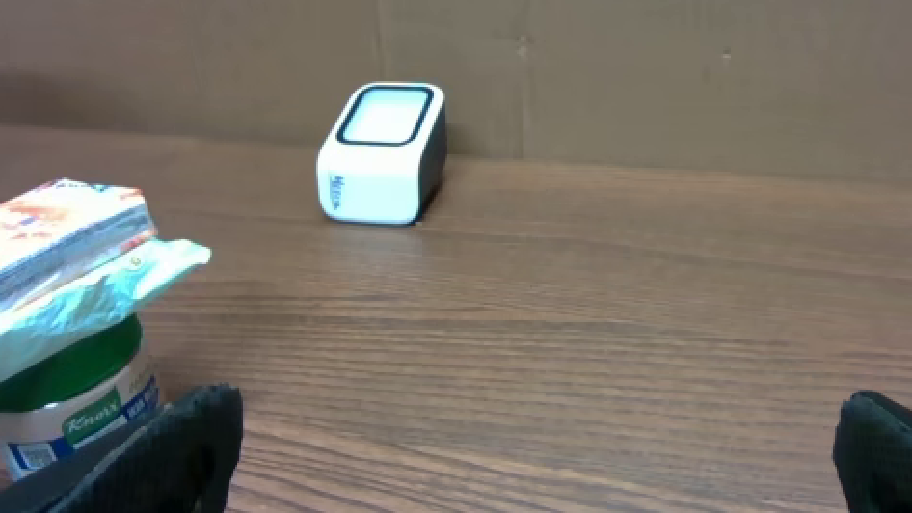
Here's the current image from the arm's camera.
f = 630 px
Checking: how far is the small white boxy scanner seen at <384, 147> from my camera right now?
20.5 inches
Not the length, the width: how wide is the small white boxy scanner seen at <384, 147>?
4.4 inches
